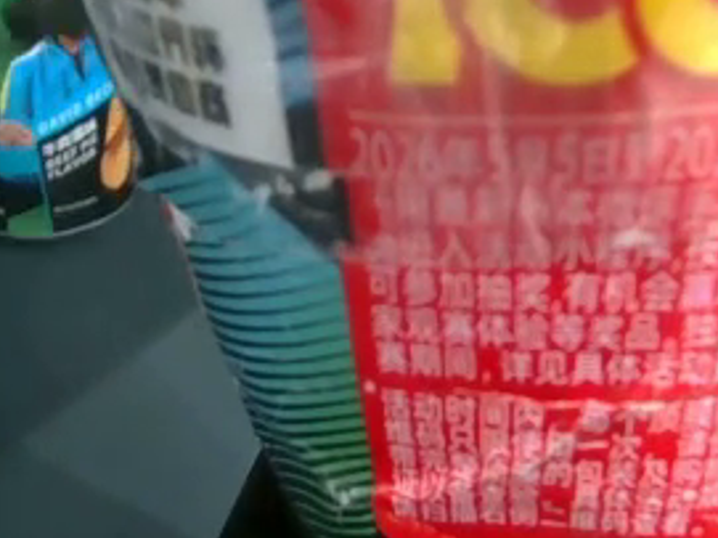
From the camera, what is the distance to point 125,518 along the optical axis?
0.837 ft

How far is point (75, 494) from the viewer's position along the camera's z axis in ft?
0.844

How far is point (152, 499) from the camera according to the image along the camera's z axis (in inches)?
10.29

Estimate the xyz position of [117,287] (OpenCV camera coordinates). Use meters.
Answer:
(-0.084, 0.007, 0.317)

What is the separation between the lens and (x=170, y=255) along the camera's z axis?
333 millimetres

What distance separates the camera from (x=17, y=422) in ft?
0.883

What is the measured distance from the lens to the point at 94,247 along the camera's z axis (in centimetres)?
32.7

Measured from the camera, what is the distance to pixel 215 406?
0.955 ft

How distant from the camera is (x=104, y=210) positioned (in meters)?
0.317

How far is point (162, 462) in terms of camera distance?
0.271m
